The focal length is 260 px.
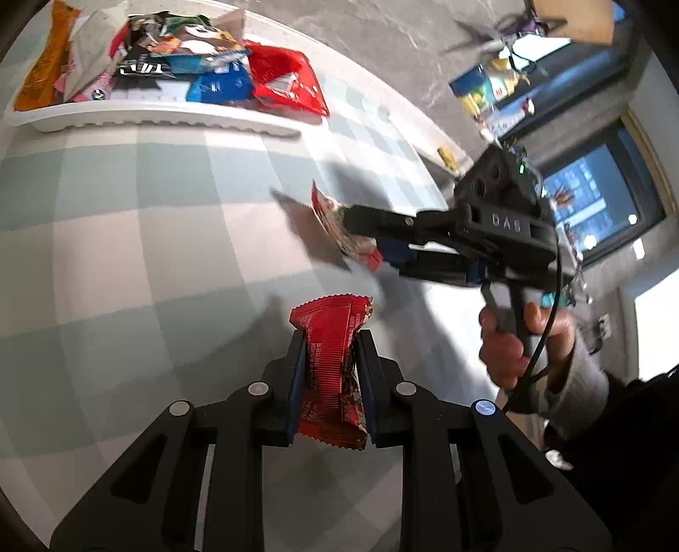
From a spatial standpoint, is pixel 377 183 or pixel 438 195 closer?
pixel 377 183

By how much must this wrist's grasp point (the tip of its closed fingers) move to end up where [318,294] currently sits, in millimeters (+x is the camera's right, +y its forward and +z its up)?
(-11, 66, 19)

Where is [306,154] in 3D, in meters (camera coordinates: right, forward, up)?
(-0.030, 0.259, 0.127)

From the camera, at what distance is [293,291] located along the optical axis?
0.182 metres

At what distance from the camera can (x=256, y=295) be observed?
161 mm

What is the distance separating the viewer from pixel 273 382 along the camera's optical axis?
0.082 m

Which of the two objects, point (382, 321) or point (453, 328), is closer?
point (382, 321)

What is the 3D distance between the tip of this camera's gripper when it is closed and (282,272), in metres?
0.072

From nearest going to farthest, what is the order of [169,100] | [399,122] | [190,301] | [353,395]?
[353,395]
[190,301]
[169,100]
[399,122]

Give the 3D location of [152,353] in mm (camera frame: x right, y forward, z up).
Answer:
(-93, 106, -40)

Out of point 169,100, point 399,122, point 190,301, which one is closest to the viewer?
point 190,301

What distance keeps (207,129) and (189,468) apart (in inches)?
9.15

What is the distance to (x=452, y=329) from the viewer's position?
0.327 metres

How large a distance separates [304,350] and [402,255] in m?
0.088

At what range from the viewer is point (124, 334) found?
9.9 cm

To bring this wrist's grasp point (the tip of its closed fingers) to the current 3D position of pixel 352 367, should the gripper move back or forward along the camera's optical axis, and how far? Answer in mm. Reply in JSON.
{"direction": "back", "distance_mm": 22}

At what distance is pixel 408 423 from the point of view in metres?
0.066

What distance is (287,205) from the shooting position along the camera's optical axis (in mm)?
210

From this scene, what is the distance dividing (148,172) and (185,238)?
5.8 cm

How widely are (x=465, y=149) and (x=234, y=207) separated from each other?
1.231 m

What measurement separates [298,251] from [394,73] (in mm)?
551

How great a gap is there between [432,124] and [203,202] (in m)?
0.842

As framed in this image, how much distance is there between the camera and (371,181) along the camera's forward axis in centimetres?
34.4

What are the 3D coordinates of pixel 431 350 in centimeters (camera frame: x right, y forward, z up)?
(10.9, 27.2, -8.6)

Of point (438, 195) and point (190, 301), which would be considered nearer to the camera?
point (190, 301)

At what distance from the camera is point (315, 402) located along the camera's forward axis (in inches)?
4.03

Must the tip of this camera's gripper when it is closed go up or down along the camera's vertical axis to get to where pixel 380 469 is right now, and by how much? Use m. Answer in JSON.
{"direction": "down", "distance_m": 0.122}
